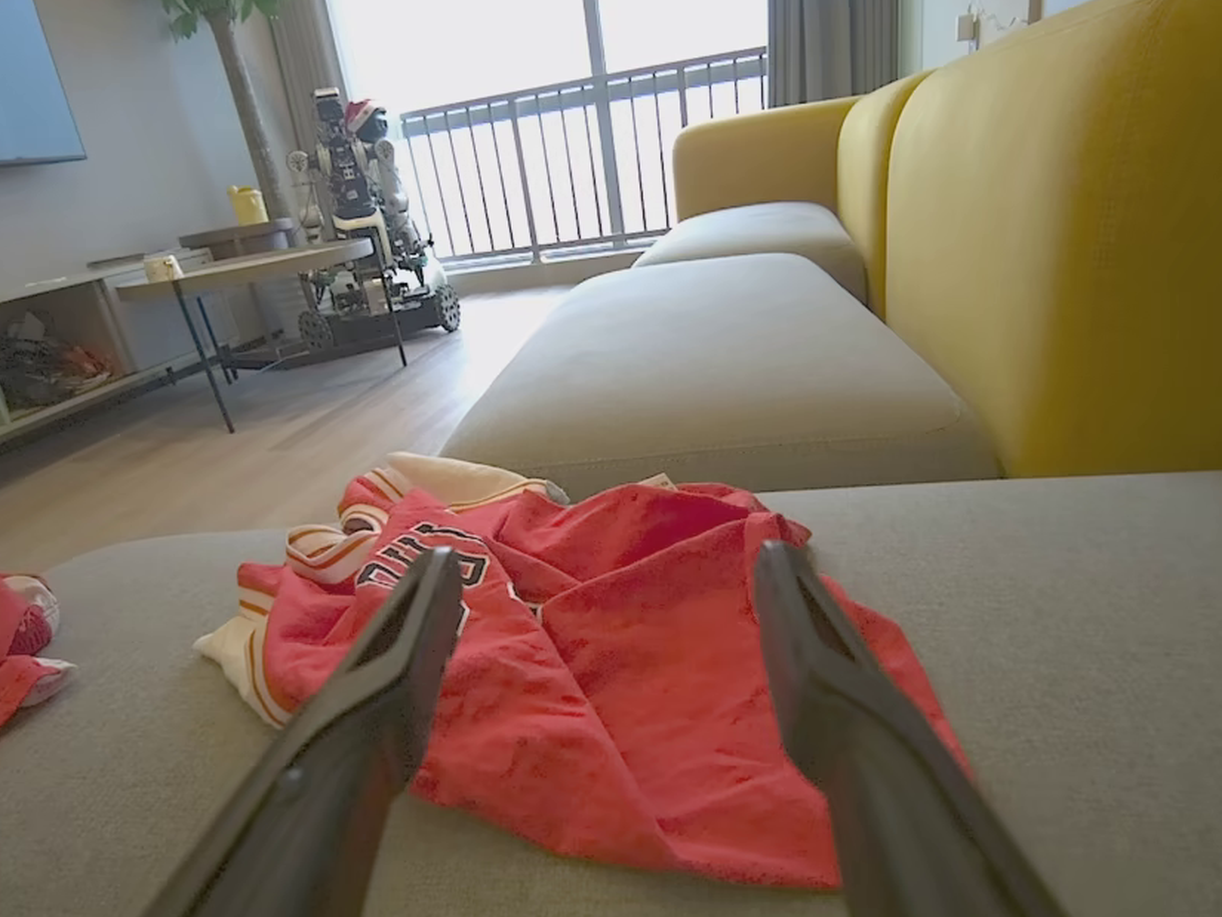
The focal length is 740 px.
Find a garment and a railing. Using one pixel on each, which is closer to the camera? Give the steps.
Garment: pixel (603, 739), depth ~ 24.1 cm
Railing: pixel (531, 191), depth ~ 351.5 cm
Compare the depths: 24.1 < 351.5
Closer: garment
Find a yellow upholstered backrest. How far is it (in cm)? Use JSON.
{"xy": [1216, 177], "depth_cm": 46.0}
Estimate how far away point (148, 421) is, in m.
2.36
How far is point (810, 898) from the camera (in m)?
0.21
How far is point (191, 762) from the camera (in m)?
0.31
